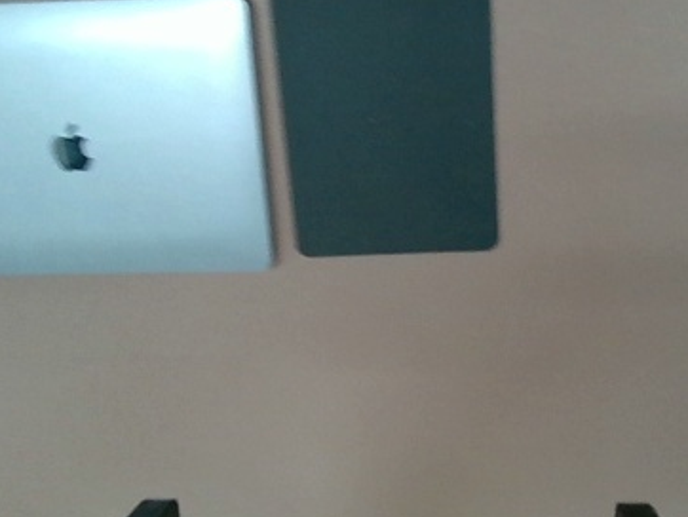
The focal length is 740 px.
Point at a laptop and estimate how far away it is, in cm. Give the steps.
Pixel: (63, 135)
Edges: (56, 2), (68, 272)
Span in pixels = sqrt((68 - 56)^2 + (272 - 2)^2) = 270 px
Actual span: about 21.1 cm
Distance = focal length * actual span / span in pixels = 740 * 21.1 / 270 = 57.8 cm
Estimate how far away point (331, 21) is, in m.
0.54
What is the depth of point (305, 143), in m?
0.57
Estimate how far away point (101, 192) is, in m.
0.58
